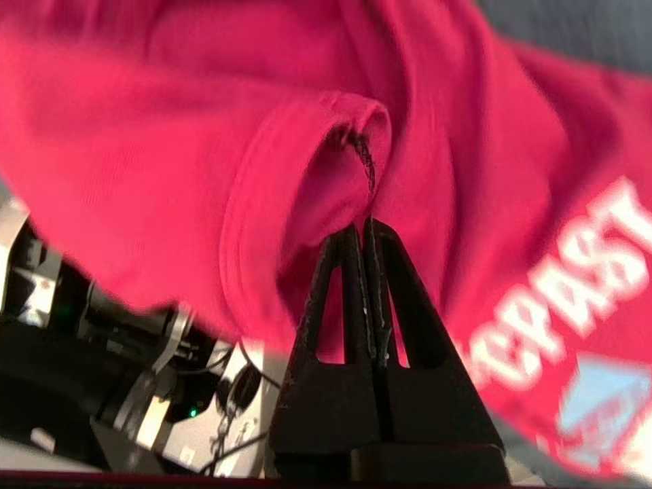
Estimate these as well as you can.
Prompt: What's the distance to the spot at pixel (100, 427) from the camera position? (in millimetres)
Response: 364 millimetres

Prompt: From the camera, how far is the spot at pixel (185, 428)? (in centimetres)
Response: 69.4 centimetres

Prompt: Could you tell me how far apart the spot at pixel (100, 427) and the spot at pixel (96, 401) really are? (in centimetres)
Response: 5.4 centimetres

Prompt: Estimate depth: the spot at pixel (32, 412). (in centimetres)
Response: 35.4 centimetres

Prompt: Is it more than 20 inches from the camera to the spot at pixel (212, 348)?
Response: yes

